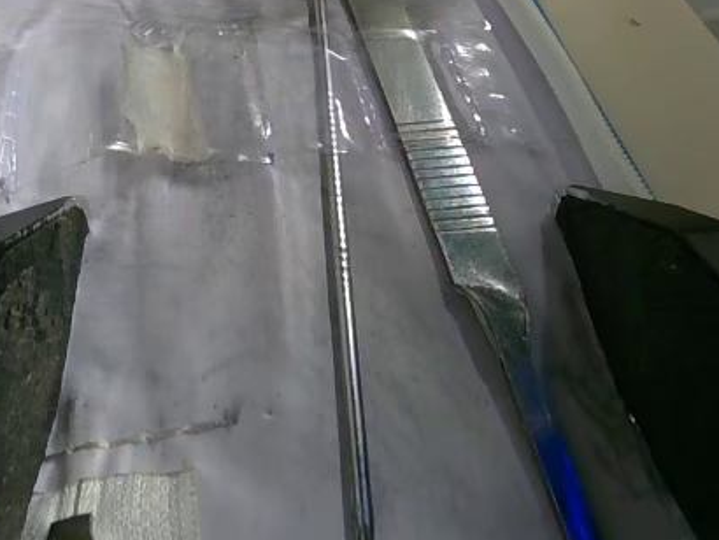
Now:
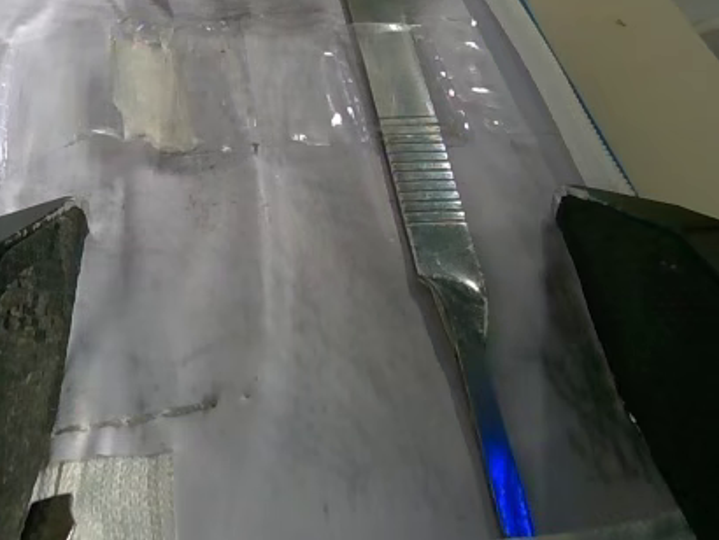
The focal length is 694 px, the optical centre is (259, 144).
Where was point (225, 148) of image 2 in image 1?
[241, 157]
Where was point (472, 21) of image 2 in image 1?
[487, 25]
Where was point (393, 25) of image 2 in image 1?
[407, 30]
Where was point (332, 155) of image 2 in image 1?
[349, 163]
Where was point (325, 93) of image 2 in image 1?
[340, 101]
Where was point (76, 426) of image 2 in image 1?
[94, 443]
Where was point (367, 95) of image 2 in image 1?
[382, 102]
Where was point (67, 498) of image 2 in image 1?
[87, 518]
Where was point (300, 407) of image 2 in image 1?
[324, 424]
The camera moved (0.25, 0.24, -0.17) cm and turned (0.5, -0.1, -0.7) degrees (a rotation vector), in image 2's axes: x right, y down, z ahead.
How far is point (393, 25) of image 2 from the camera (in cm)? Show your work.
Match in image 1: (407, 30)
Lens distortion: small
Without the rotation = (407, 30) rotated by (-0.5, 0.1, 0.7) degrees = (409, 38)
Disparity in x = 409 - 393 = 16 px
Pixels from centre = 409 - 259 = 150 px
Depth = (focal length × move right - pixels from centre × move ahead) / disparity = (694 × 0.25 - 150 × (-0.17)) / 16 = (173.5 - (-25.5)) / 16 = 199 / 16 = 12.4 cm
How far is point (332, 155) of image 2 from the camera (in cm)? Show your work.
Match in image 1: (349, 163)
Lens distortion: small
Without the rotation = (349, 163) rotated by (-0.5, 0.1, 0.7) degrees = (350, 170)
Disparity in x = 350 - 332 = 18 px
Pixels from centre = 350 - 259 = 91 px
Depth = (focal length × move right - pixels from centre × move ahead) / disparity = (694 × 0.25 - 91 × (-0.17)) / 18 = (173.5 - (-15.47)) / 18 = 188.97 / 18 = 10.5 cm
